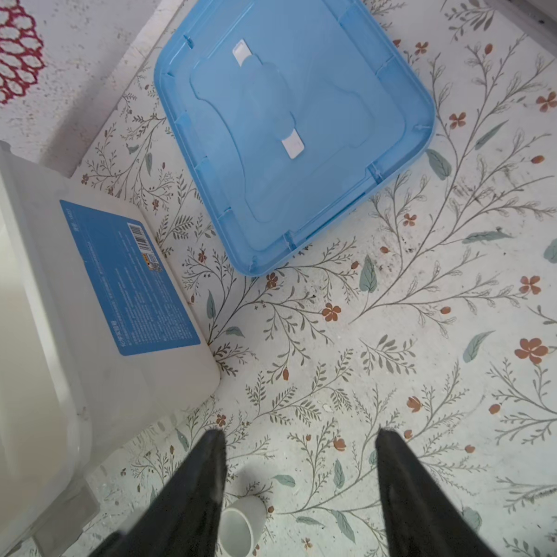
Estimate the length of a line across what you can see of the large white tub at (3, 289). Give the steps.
Actual size ≈ 31.6 cm
Edges: (34, 164), (89, 520)
Size in the image = sqrt((89 - 34)^2 + (520 - 164)^2) = 360 px
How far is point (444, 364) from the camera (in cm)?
26.0
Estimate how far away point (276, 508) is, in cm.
32.0
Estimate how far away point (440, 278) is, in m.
0.27
